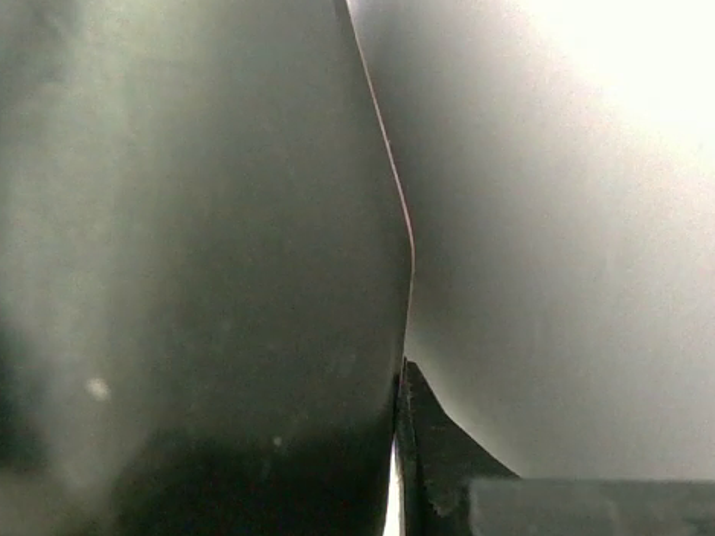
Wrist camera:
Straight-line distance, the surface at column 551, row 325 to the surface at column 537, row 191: 2.1 cm.
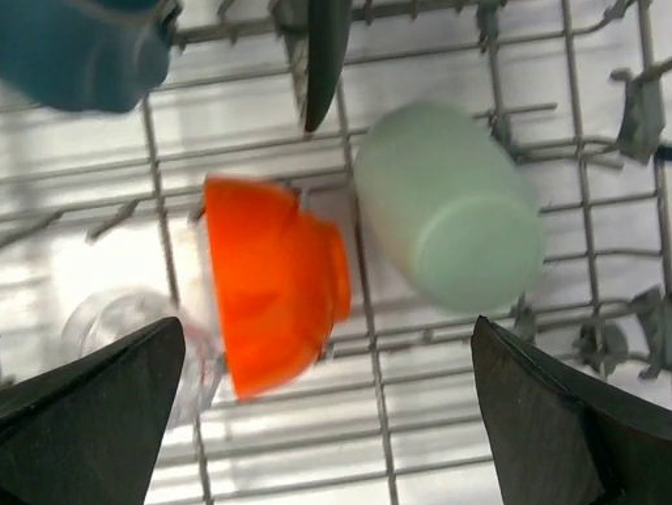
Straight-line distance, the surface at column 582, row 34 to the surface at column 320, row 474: 30.8 cm.
